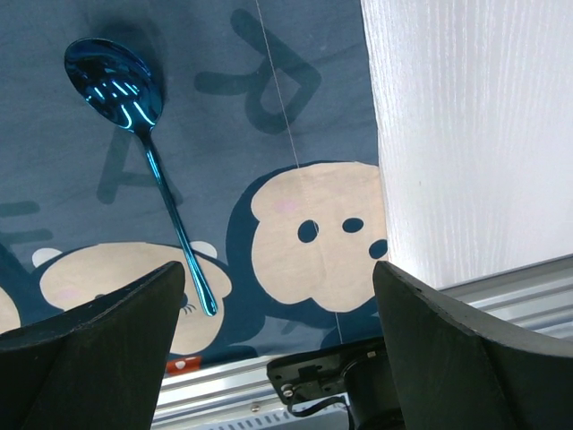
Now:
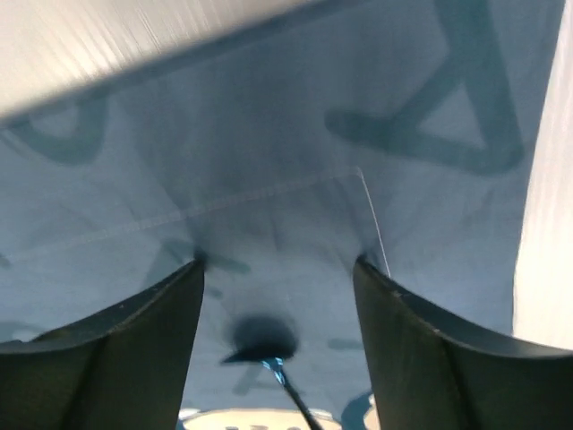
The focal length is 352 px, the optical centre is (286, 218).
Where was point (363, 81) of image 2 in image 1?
out of view
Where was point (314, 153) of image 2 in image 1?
out of view
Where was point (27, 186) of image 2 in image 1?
out of view
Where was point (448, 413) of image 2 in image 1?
on the gripper
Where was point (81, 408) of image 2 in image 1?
on the gripper
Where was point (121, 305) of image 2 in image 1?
on the gripper
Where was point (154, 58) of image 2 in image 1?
out of view
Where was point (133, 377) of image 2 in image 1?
on the gripper
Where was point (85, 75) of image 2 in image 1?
out of view
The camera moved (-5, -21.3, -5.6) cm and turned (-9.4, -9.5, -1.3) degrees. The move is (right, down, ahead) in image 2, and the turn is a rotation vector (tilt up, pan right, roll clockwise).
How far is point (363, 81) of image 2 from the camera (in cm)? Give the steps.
In image 1: out of view, so can't triangulate
Depth ~ 9.4 cm
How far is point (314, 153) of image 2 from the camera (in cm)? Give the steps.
In image 1: out of view, so can't triangulate
Depth ~ 11.1 cm
